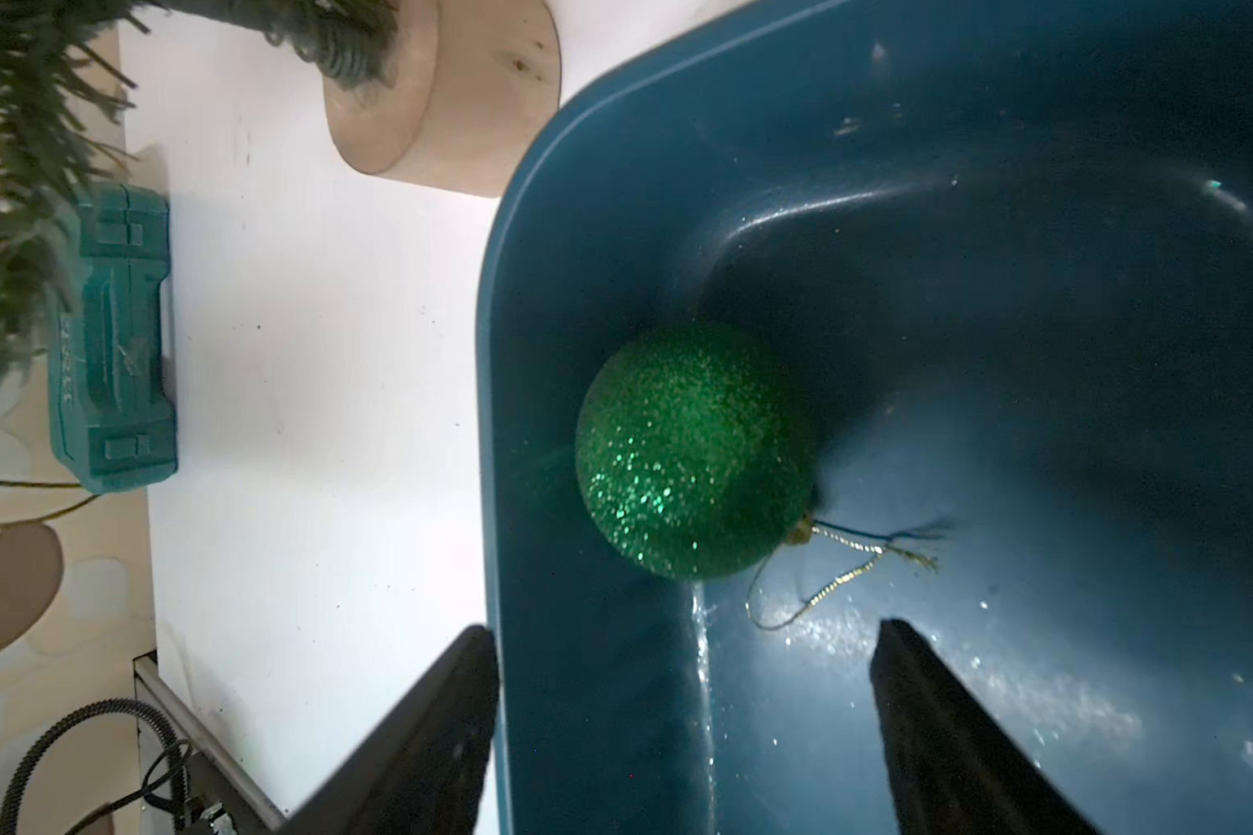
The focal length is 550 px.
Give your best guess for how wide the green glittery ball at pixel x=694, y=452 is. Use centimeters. 5.3 cm
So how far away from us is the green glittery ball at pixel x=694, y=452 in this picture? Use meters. 0.110 m
